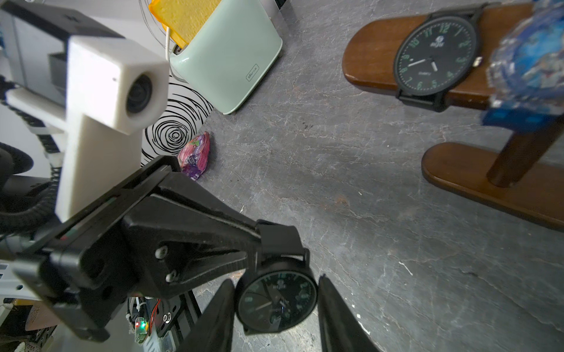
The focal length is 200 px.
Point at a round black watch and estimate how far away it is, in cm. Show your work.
Position in the image: (437, 55)
Opposite edges: (414, 29), (469, 71)
Size in the image = √((469 - 414)² + (71 - 29)²) = 69 px
Physical size ≈ 3.9 cm
Distance = focal length × physical size / size in the image = 200 × 3.9 / 69 = 11.3 cm
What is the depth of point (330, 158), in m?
0.307
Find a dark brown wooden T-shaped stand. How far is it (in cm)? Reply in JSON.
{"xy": [504, 180], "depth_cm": 17.2}
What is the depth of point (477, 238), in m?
0.187
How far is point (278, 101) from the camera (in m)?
0.432
